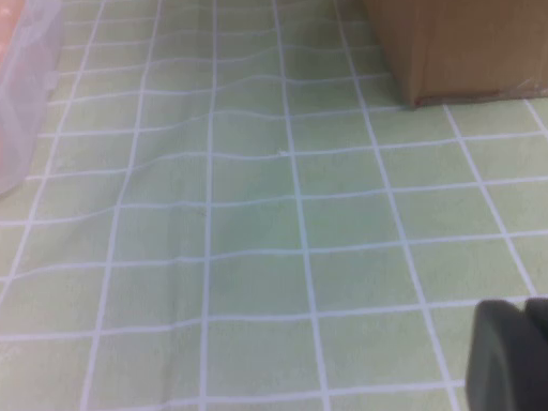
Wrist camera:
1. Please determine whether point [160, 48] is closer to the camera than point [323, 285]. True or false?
false
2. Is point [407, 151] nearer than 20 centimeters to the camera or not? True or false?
false
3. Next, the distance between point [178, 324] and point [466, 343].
approx. 12.1 centimeters
